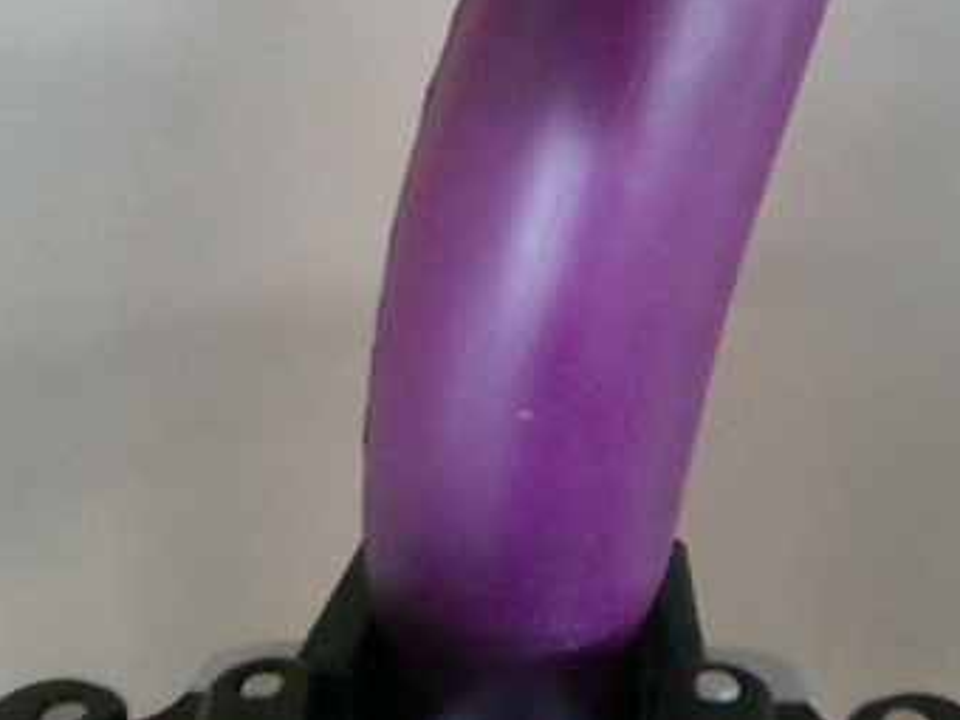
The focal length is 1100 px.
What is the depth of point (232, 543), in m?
0.306
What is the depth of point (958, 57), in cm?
29.2
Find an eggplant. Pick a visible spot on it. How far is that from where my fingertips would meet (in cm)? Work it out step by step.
Where the fingertips would meet: at (519, 643), depth: about 16.4 cm
Eggplant: at (639, 12), depth: about 10.2 cm
Ahead = object depth - fingertip depth = 10.2 - 16.4 = -6.2 cm
Right of the fingertips: about 1.5 cm
Down from the fingertips: about -8.2 cm
Distance = sqrt(ahead^2 + right^2 + down^2) = sqrt((-6.2)^2 + 1.5^2 + (-8.2)^2) = 10.4 cm
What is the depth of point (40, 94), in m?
0.272
